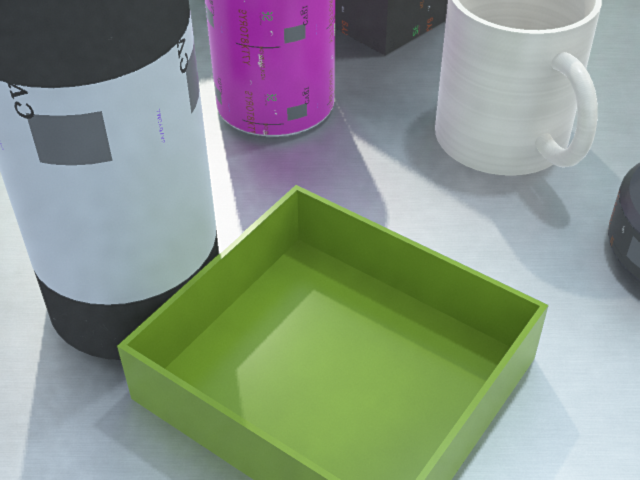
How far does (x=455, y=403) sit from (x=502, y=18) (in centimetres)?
24.7

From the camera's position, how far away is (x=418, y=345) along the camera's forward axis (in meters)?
0.428

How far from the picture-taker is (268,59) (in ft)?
1.646

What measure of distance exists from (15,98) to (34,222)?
6.7 cm

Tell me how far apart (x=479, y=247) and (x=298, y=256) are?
0.315 ft

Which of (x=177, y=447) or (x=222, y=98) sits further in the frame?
(x=222, y=98)

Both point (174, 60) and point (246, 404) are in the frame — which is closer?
point (174, 60)

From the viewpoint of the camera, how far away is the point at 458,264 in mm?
416

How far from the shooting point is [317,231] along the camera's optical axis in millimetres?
464

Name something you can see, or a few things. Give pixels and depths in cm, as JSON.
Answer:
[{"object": "mug", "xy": [517, 84], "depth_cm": 47.5}]

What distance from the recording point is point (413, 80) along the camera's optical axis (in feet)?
1.924

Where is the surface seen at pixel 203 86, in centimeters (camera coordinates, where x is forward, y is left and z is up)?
(58.3, 7.5, 9.9)

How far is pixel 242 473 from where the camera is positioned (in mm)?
383

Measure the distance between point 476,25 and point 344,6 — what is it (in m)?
0.167

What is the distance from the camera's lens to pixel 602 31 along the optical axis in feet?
2.056

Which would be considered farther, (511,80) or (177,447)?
(511,80)

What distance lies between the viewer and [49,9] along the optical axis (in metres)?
0.296

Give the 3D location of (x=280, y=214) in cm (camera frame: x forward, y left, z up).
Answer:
(45.0, 2.0, 1.3)
